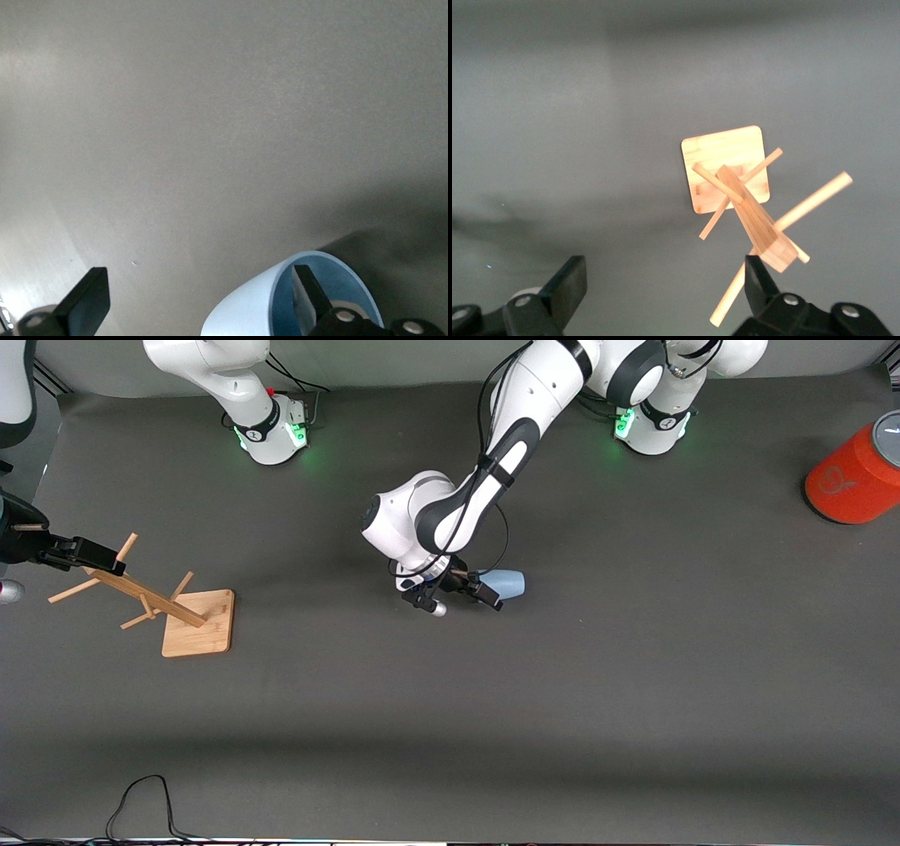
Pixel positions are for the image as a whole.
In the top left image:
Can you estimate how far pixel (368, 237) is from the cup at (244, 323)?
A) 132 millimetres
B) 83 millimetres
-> B)
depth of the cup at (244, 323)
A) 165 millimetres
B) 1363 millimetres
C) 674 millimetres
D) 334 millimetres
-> A)
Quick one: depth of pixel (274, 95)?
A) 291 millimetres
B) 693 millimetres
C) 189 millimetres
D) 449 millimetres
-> C)
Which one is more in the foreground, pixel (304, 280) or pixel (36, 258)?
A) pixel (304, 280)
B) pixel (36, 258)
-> A)
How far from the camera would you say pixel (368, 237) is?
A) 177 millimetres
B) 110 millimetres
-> A)
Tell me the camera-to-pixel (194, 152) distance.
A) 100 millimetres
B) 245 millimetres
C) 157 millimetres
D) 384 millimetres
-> B)
